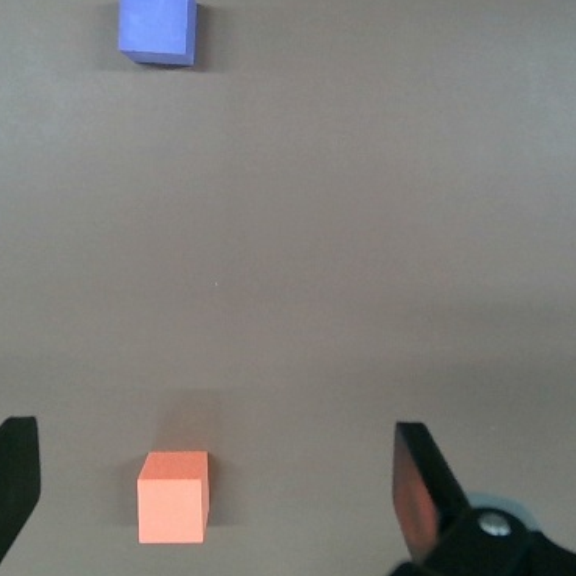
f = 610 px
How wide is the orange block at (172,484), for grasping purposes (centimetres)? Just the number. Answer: 6.6
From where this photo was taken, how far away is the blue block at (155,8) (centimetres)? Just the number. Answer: 52.7
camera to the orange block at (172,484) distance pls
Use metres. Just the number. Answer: 0.570
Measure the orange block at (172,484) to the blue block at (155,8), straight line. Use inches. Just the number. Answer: 17.3
